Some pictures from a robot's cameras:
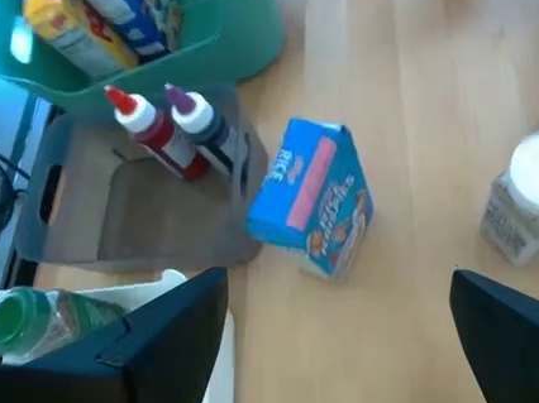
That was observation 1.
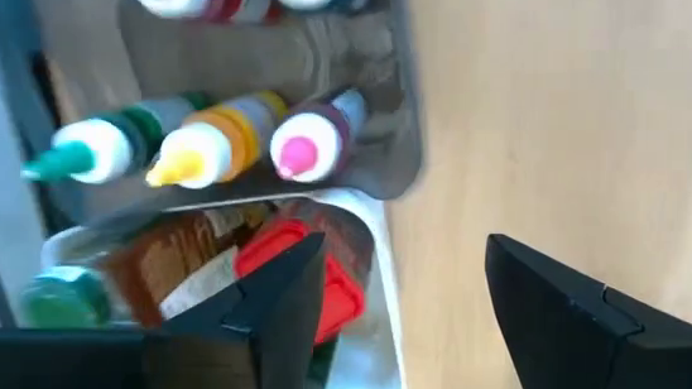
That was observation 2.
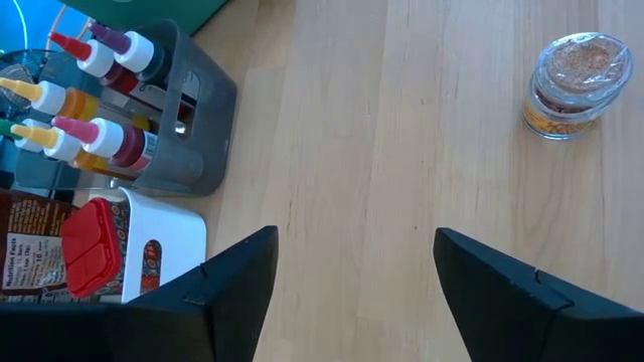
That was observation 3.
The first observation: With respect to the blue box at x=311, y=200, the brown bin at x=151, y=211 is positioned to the left in the frame.
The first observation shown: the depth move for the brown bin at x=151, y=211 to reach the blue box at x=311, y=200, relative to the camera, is closer
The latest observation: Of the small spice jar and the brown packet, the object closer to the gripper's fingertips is the small spice jar.
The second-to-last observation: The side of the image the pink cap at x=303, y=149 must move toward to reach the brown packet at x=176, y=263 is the left.
